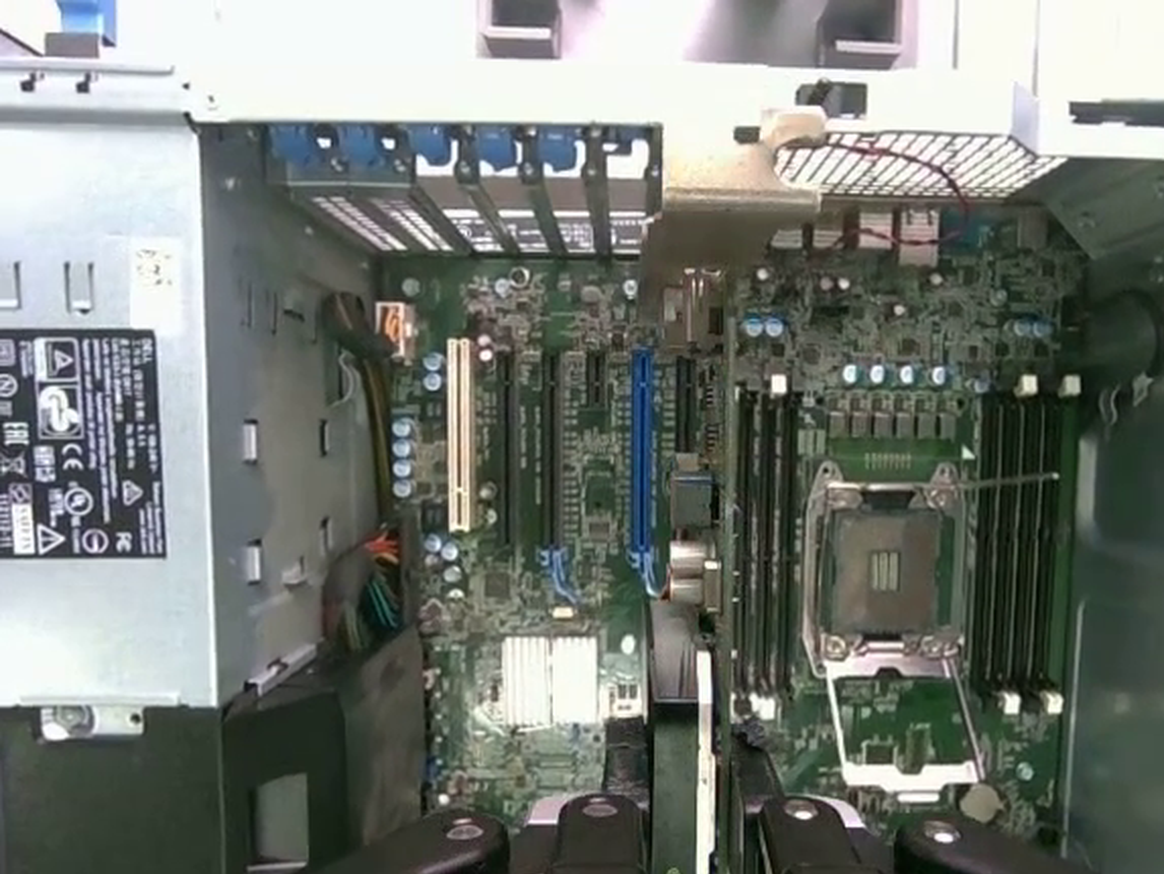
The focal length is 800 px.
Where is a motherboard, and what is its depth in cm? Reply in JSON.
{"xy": [809, 452], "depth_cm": 37.4}
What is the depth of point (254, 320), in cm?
25.2
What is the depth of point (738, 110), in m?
0.215
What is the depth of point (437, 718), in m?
0.380
